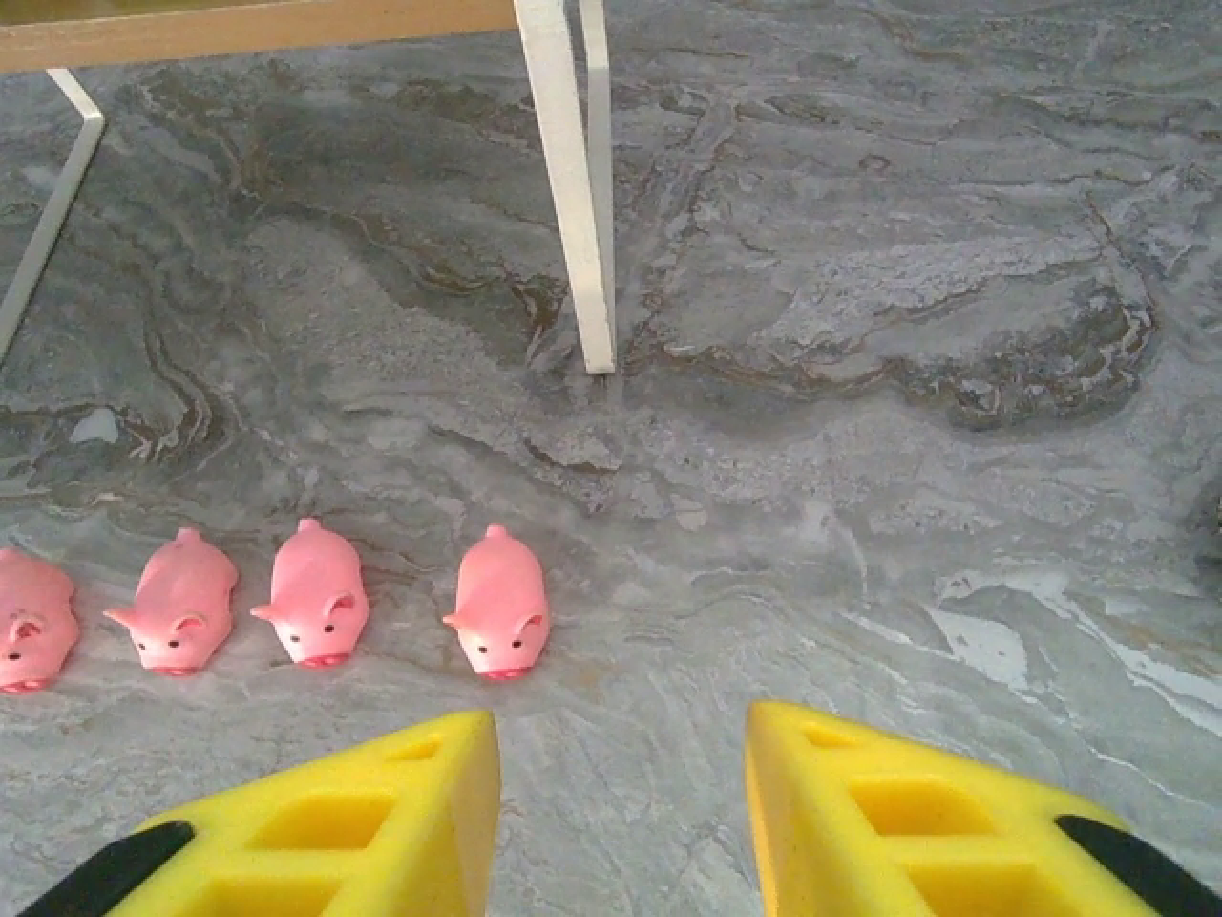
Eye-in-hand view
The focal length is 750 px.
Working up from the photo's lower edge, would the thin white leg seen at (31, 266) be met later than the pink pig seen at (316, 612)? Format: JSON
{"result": "yes"}
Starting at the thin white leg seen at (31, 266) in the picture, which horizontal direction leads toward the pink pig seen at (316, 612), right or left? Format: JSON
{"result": "right"}
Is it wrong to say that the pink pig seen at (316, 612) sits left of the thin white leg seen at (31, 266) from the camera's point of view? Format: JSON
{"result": "yes"}
